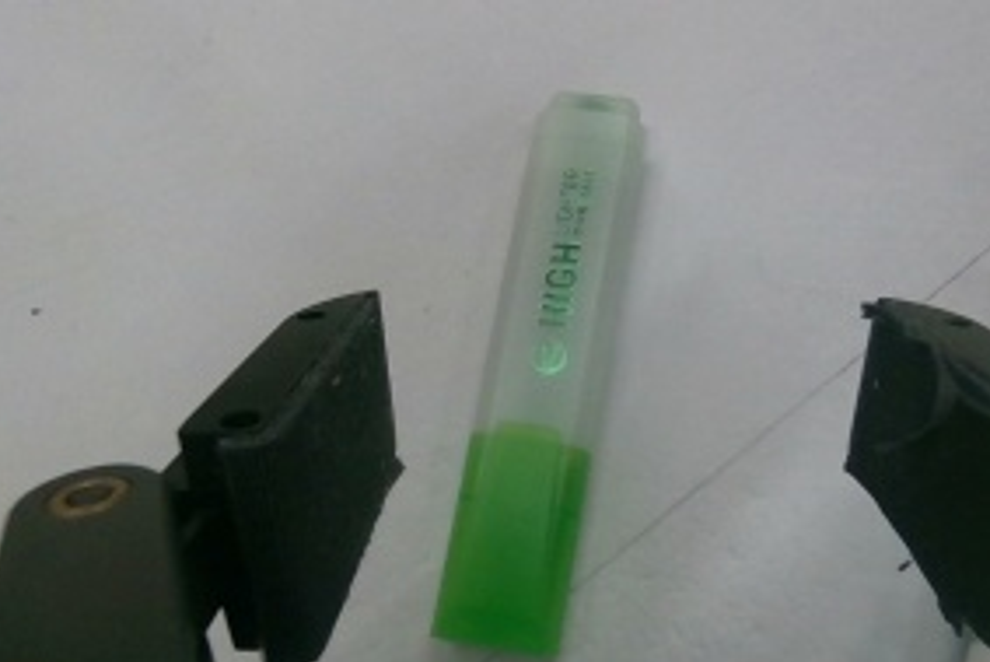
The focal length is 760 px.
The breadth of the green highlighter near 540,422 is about 2.3 centimetres.
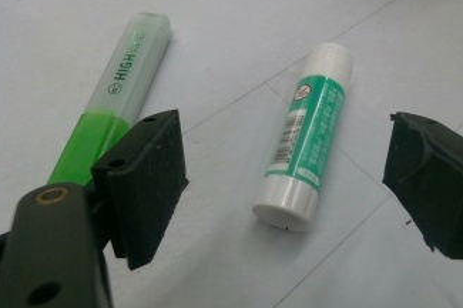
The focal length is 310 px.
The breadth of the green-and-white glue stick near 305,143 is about 2.3 centimetres.
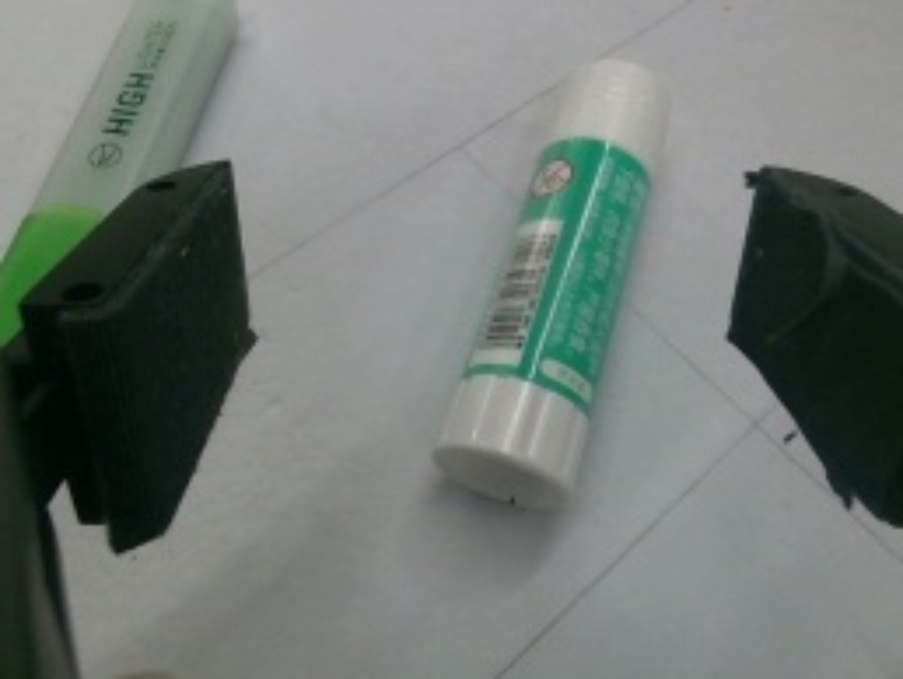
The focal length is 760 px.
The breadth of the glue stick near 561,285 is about 2.1 centimetres.
